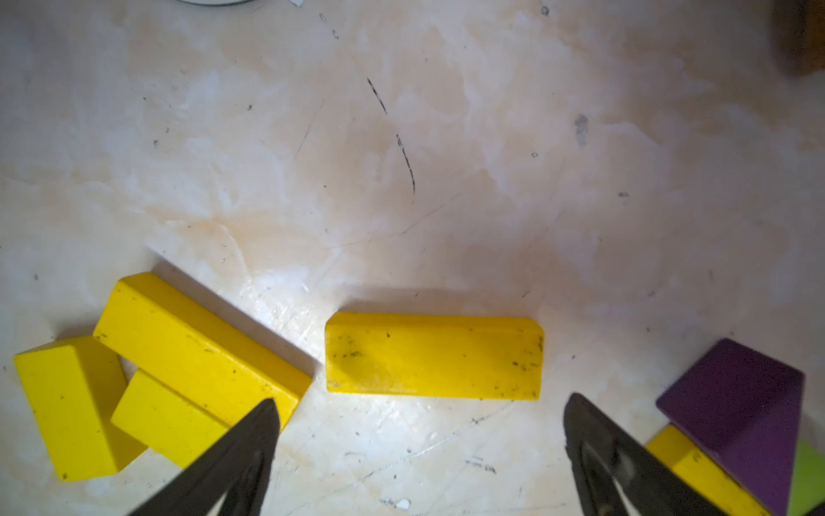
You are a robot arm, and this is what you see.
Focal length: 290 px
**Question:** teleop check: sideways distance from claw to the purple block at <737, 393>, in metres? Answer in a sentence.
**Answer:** To line the gripper up with the purple block at <737, 393>, it needs to move 0.127 metres right.

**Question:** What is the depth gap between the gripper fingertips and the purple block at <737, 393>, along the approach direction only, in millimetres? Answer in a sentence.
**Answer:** To be level with the purple block at <737, 393>, the gripper must still advance 18 millimetres.

